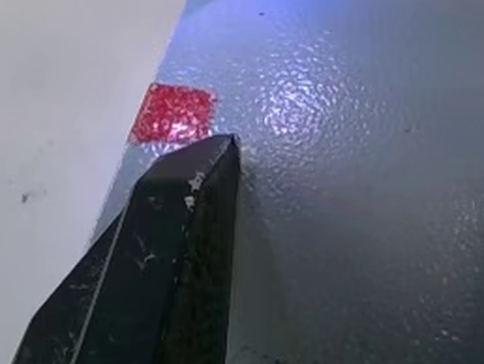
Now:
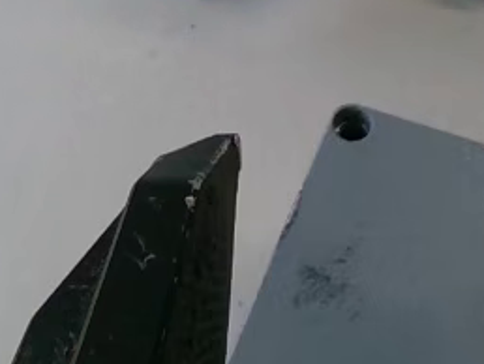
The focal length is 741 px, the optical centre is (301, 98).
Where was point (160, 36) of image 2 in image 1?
out of view
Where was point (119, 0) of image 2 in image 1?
out of view
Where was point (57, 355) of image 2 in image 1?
on the gripper
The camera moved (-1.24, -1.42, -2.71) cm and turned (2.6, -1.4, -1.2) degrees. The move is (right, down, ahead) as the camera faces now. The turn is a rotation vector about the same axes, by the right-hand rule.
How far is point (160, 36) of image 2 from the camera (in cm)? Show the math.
In image 1: out of view, so can't triangulate
Depth: about 22.5 cm
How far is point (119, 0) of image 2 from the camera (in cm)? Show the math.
In image 1: out of view, so can't triangulate
Depth: about 23.4 cm
